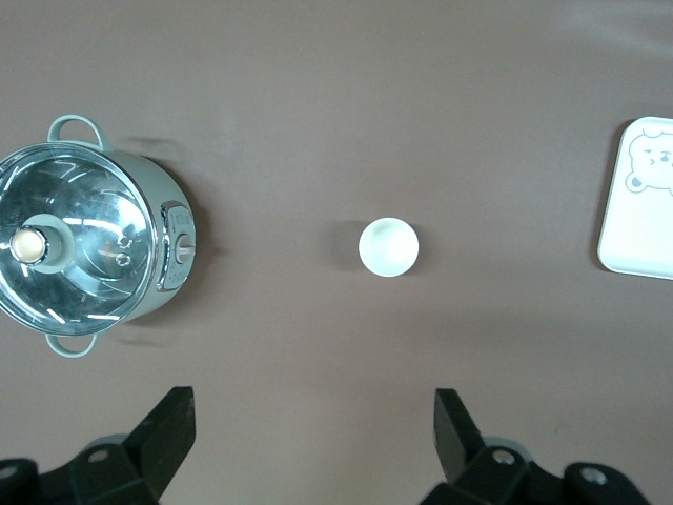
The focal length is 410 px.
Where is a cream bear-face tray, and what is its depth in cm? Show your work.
Position in the image: (636, 236)
Endpoints: (635, 121), (635, 274)
Span in pixels = 274 − 121 = 153 px
Physical span ≈ 21.7 cm
Distance = focal length × physical span / span in pixels = 410 × 21.7 / 153 = 58.2 cm
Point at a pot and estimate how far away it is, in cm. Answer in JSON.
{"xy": [99, 234], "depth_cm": 54.0}
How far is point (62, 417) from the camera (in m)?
0.676
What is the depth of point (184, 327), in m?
0.647
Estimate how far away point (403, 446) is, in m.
0.648
